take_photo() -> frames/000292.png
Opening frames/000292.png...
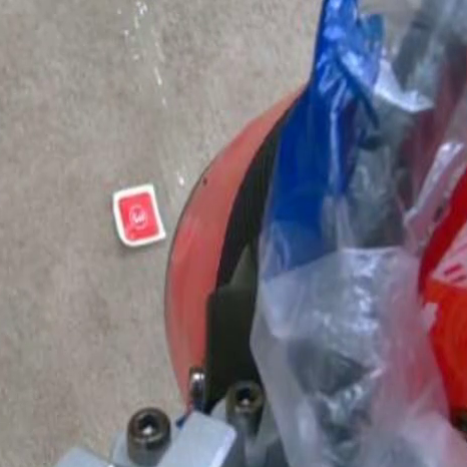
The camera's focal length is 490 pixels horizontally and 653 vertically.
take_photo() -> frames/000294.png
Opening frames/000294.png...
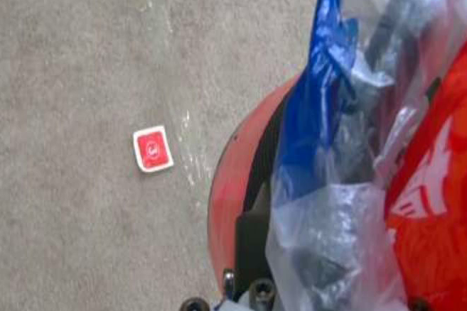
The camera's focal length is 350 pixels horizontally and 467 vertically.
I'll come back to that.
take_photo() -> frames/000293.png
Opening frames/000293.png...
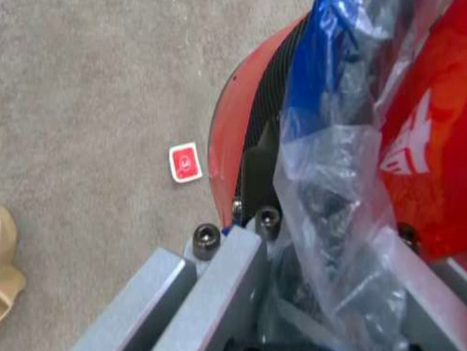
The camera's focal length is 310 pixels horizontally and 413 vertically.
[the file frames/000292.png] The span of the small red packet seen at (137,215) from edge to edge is 48 mm.
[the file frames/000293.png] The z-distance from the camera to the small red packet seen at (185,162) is 524 mm.
